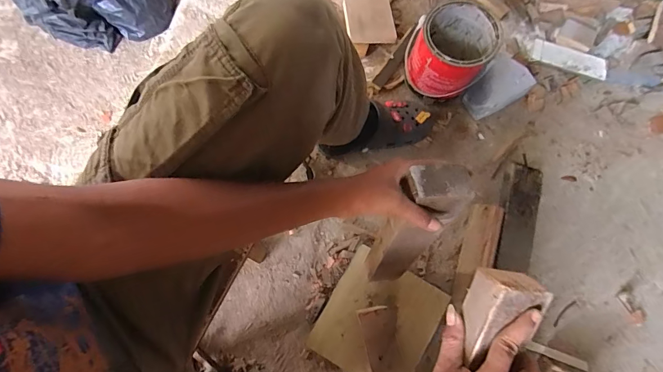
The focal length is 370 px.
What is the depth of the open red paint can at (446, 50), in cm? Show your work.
Edge pixels: (452, 0), (452, 98)
True span ~ 20.6 cm
Apparent span = 98 - 0 = 98 px
Distance from the camera = focal length * true span / apparent span = 370 * 20.6 / 98 = 77.8 cm
